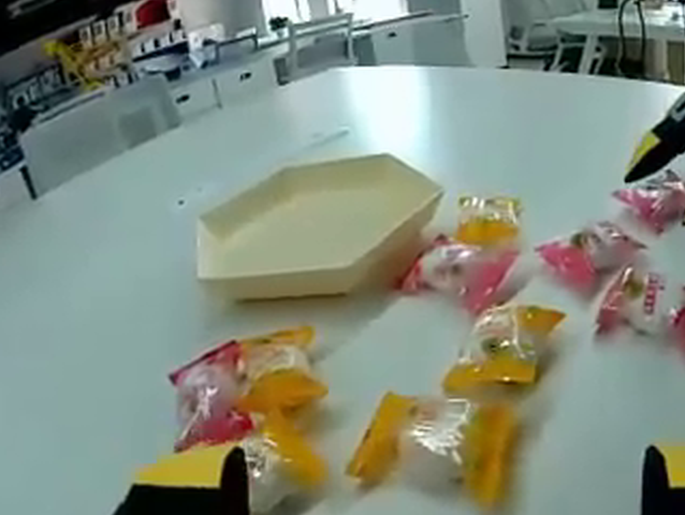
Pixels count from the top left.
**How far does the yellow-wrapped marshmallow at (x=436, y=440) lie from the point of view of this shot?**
16.9 cm

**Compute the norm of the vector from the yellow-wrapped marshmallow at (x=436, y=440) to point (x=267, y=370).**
9.8 cm

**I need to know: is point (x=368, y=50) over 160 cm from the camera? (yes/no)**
Yes

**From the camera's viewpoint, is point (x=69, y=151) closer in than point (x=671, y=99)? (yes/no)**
No

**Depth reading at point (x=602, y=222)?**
28.1 cm

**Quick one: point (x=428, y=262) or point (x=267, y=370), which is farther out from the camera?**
Point (x=428, y=262)

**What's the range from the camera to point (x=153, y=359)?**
30.1 cm

